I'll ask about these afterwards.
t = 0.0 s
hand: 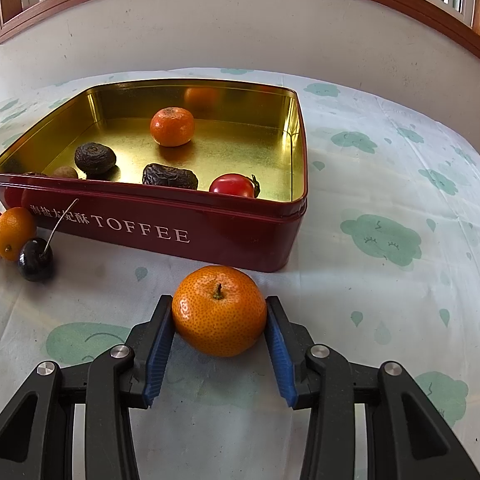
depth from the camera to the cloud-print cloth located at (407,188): 0.199 meters.
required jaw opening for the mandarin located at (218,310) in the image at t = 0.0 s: 0.040 meters.
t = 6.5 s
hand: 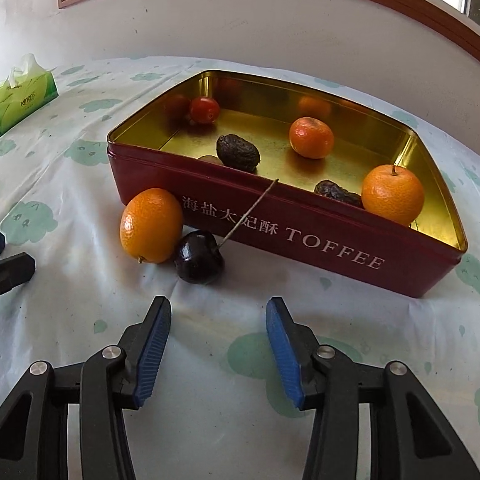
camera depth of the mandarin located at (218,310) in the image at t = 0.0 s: 0.096 meters.
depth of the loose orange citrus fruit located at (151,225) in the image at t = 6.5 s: 0.127 meters.
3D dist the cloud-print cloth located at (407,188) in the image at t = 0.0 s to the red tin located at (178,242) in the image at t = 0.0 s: 0.222 meters.
